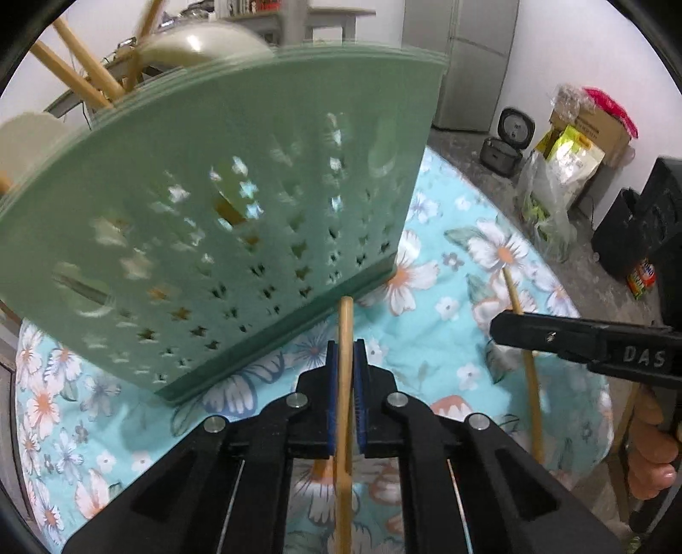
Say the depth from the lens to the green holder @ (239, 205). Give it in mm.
78 mm
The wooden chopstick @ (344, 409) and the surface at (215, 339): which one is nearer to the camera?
The wooden chopstick @ (344, 409)
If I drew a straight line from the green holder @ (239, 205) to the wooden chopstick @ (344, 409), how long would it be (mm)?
85 mm
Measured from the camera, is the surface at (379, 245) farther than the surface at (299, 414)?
Yes
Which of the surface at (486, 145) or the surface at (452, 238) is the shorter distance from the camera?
The surface at (452, 238)
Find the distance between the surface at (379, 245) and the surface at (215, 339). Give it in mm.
108 mm
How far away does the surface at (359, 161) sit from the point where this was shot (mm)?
95 mm
